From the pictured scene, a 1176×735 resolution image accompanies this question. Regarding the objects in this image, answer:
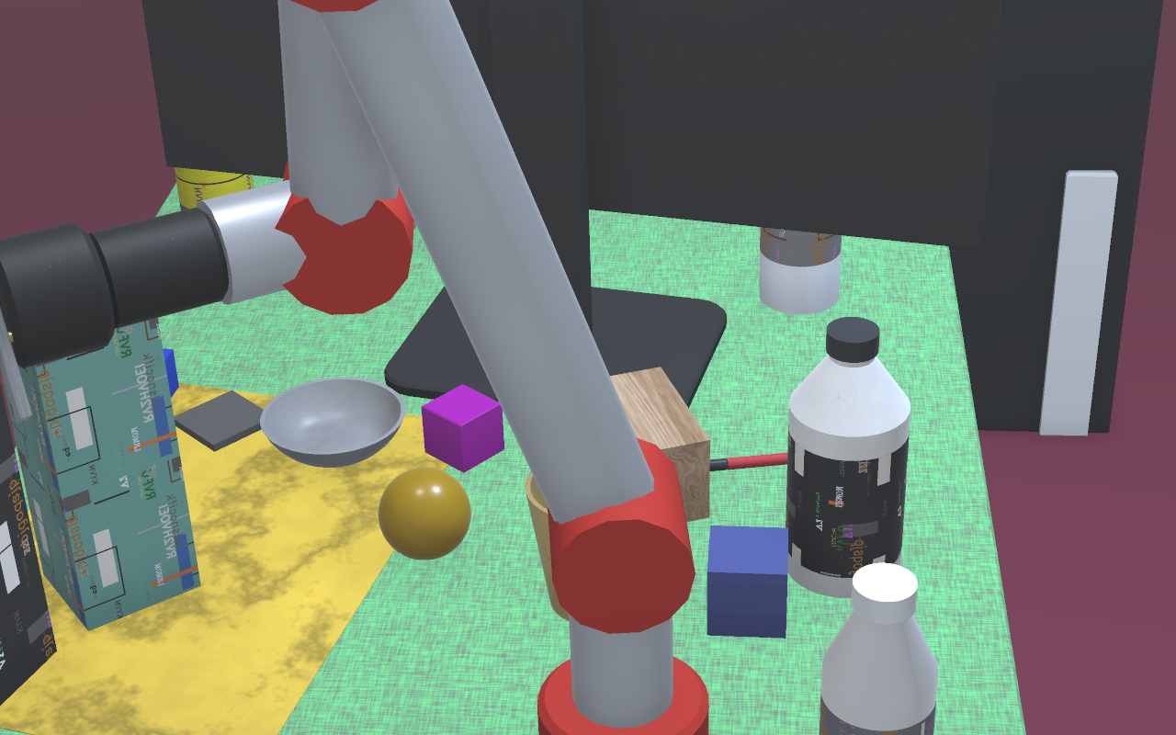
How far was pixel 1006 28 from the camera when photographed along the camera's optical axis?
2.441 metres

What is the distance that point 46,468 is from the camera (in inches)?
44.10

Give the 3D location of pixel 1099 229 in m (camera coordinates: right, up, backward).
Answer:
(0.662, 0.179, -2.559)

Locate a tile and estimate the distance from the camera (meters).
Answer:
(220, 420), 1.350 meters

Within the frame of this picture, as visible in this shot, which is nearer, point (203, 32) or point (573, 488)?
point (573, 488)

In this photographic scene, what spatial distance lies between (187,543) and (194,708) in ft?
0.384

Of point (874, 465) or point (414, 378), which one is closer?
point (874, 465)

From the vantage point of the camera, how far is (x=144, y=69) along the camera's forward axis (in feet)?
13.085

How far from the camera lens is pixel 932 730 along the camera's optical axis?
3.096 ft

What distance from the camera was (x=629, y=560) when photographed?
95.6cm

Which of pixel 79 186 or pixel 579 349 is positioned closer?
pixel 579 349

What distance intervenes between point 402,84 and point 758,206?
0.521 m

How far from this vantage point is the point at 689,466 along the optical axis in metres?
1.220

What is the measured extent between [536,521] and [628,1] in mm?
359

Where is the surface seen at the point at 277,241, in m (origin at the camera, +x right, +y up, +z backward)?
(-0.151, 0.062, -0.962)

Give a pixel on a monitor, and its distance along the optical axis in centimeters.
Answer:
(650, 134), 131.5 centimeters

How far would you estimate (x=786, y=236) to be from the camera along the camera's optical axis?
143.6 centimetres

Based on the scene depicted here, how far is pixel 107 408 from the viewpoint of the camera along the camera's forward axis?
110.7 centimetres

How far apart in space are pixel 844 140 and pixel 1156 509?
1.453 m
